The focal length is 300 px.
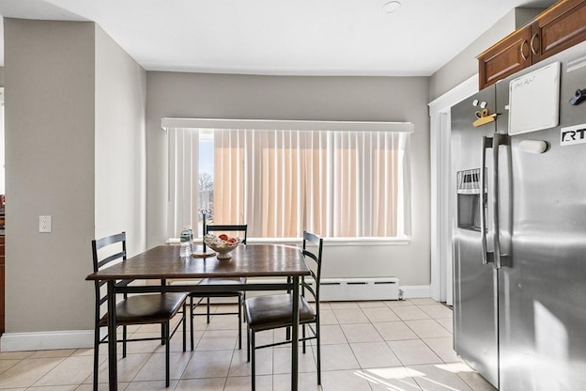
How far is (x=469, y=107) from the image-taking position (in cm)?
209

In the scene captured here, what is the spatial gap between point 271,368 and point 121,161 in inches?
92.6

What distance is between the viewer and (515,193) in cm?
169

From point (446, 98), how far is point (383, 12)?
1328mm

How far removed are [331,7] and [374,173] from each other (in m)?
1.90

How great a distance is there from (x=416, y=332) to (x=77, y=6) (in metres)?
3.92

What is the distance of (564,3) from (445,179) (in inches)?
80.5

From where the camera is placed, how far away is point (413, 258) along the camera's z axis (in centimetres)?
366

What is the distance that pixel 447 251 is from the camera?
350cm

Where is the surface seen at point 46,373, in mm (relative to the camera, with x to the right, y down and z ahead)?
(-1767, 1275, 2188)

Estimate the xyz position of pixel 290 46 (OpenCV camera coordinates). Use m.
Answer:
(-0.02, -1.45, 2.94)

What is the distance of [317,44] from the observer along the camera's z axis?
290cm

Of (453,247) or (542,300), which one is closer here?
(542,300)

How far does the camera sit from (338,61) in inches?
128

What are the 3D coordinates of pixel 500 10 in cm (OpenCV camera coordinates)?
(163, -145, 236)

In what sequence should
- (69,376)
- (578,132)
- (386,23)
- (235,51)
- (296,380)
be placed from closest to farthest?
(578,132) < (296,380) < (69,376) < (386,23) < (235,51)

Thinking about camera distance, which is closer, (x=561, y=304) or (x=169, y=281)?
(x=561, y=304)

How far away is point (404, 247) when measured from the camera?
365 cm

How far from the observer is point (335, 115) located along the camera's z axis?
3628 mm

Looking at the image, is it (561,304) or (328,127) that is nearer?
(561,304)

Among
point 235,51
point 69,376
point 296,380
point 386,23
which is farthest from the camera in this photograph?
point 235,51

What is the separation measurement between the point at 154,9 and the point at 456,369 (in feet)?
11.7

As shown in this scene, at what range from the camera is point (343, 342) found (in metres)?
2.59
